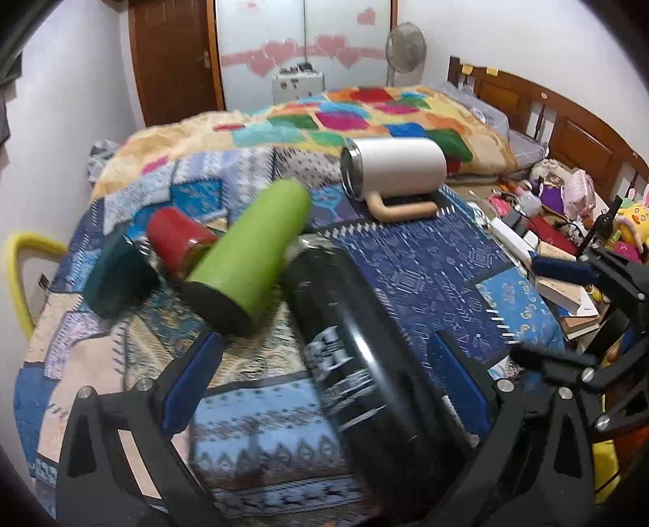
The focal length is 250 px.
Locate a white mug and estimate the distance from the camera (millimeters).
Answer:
(394,166), 286 millimeters

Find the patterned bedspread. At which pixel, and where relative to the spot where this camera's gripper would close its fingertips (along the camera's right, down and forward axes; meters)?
(425, 275), offset (0.104, -0.020, 0.111)

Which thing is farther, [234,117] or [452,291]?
[234,117]

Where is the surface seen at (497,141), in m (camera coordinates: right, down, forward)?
(0.699, -0.487, 0.747)

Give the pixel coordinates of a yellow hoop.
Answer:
[24, 264]

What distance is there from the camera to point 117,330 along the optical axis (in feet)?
0.605

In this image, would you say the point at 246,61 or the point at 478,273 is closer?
the point at 478,273

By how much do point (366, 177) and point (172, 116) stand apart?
270.5 centimetres

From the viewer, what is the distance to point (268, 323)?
0.206 metres

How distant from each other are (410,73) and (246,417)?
7.586ft

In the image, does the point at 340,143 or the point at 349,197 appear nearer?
the point at 349,197

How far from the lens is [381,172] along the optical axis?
0.939ft

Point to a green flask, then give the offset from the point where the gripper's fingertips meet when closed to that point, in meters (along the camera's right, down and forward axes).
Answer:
(251, 259), offset (-0.057, -0.036, 0.058)

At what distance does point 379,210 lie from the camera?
29.3cm

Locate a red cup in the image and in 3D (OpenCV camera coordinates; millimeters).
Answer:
(179, 238), at (-141, -21, 211)

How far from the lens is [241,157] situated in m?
0.487

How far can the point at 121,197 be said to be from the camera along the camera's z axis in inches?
18.21

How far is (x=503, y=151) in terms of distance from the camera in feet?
2.416

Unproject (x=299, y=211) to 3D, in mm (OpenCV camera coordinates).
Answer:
(-26, -51, 254)

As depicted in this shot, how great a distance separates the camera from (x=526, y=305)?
0.663 feet

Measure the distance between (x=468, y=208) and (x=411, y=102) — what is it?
68.8 centimetres

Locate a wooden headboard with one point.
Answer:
[567, 129]

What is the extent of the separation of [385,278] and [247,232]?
5.34 inches
